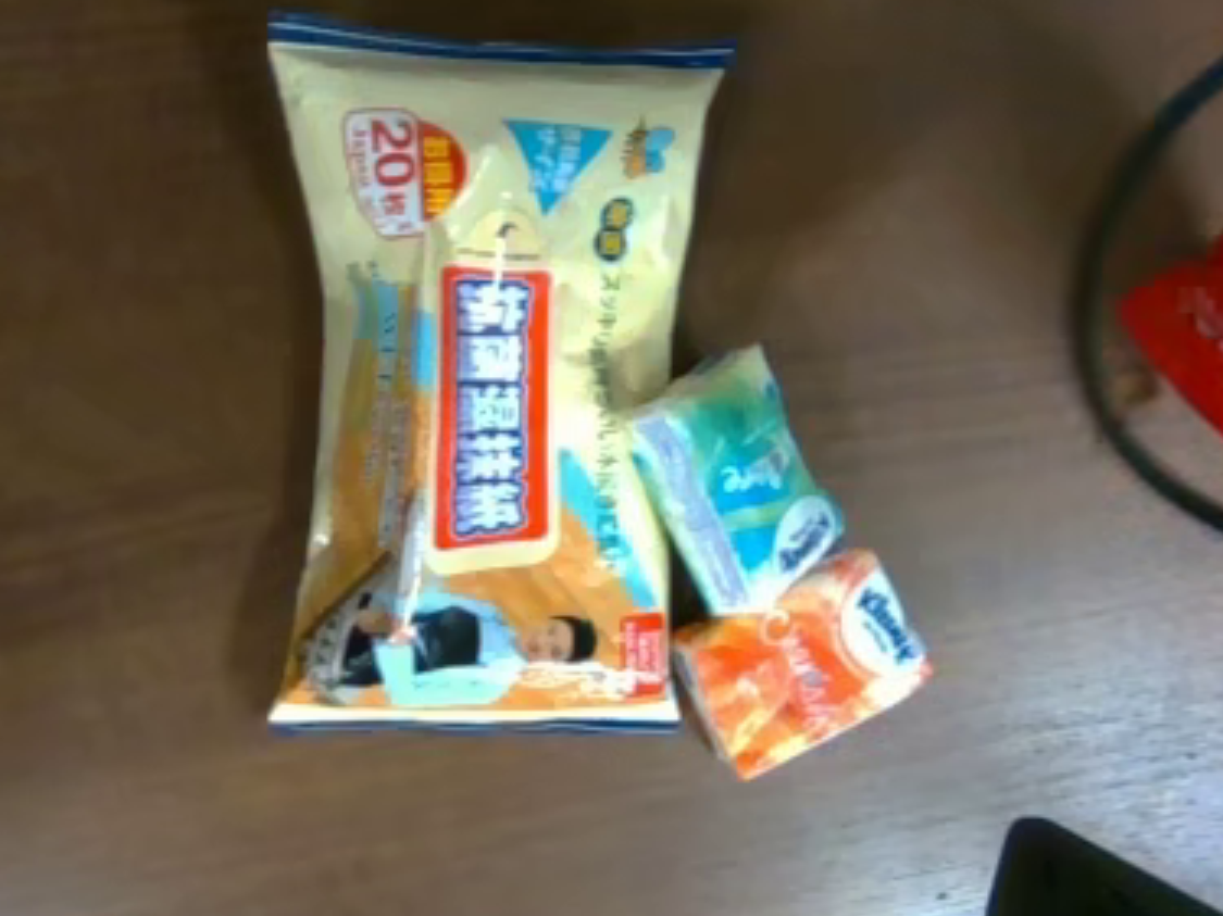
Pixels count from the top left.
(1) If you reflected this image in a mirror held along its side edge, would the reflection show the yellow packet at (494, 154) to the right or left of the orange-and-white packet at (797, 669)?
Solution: Right.
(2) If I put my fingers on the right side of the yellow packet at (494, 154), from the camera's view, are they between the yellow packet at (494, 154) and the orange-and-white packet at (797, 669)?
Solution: Yes.
